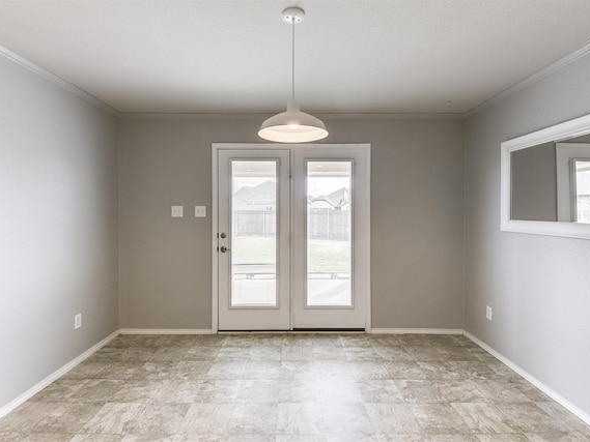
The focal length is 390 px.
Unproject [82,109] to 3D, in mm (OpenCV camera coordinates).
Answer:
(-1887, -994, 3456)

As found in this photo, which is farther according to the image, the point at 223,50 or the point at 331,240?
the point at 331,240

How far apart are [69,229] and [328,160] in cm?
253

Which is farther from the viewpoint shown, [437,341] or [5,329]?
[437,341]

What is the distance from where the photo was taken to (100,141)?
377 cm

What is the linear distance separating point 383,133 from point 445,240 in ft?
4.41

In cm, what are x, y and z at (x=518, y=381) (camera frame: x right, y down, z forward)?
(173, 124, 301)

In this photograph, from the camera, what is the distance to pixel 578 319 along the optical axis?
255 centimetres

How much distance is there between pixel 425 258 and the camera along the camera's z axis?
4201mm

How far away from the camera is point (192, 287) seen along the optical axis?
4.20 metres

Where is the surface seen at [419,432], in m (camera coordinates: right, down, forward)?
(0.74, 1.25, 2.31)

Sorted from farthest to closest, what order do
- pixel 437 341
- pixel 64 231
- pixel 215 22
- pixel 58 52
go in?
1. pixel 437 341
2. pixel 64 231
3. pixel 58 52
4. pixel 215 22

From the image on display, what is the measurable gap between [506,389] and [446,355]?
2.35 ft

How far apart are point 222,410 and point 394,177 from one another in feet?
9.27

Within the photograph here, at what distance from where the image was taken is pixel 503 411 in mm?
2553

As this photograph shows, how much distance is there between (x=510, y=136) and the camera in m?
3.30

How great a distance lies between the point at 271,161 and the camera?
4.18 metres

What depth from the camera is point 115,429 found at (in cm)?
234

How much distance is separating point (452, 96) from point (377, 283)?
2.00 m

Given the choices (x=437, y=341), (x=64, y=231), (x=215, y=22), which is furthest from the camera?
(x=437, y=341)

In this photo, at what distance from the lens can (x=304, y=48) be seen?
2.52 m

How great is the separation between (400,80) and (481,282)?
2.13 m
